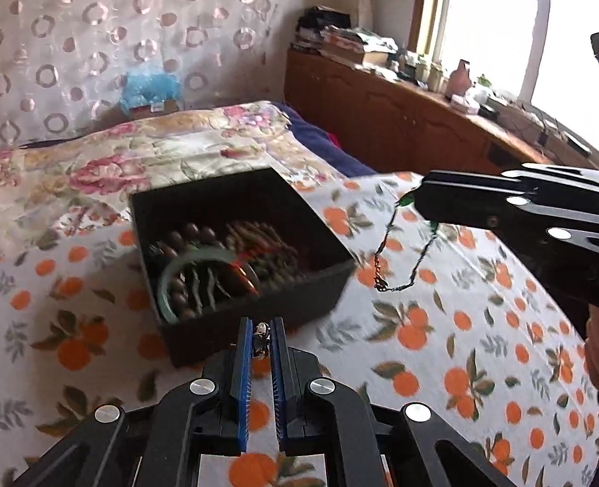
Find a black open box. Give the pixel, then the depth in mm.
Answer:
(302,205), 238 mm

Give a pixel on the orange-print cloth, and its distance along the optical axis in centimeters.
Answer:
[437, 359], 21.5 centimeters

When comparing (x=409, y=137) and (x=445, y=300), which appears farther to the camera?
(x=409, y=137)

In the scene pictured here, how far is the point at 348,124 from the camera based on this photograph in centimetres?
170.5

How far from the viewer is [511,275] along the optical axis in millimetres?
311

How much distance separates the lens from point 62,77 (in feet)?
3.885

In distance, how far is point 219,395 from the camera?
7.5 cm

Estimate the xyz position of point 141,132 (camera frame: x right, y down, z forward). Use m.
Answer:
(-0.615, -0.452, 1.049)

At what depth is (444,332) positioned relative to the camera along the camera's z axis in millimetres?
236

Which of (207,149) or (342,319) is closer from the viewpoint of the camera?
(342,319)

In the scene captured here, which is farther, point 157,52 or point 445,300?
point 157,52

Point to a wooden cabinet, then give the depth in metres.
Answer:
(386, 116), 1.460 metres

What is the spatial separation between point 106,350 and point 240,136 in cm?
107.7

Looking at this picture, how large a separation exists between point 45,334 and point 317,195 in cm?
30.0

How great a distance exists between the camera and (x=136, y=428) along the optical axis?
0.061 m

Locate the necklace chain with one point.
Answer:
[391, 260]

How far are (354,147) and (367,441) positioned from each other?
1.798 meters

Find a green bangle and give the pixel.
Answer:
[190,265]

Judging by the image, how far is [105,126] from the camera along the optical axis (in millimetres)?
1539

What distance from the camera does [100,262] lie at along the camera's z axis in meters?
0.225

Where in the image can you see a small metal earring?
(262,344)

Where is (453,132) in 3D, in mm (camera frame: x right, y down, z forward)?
(692, -485, 1172)

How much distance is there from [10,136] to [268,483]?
2155 mm
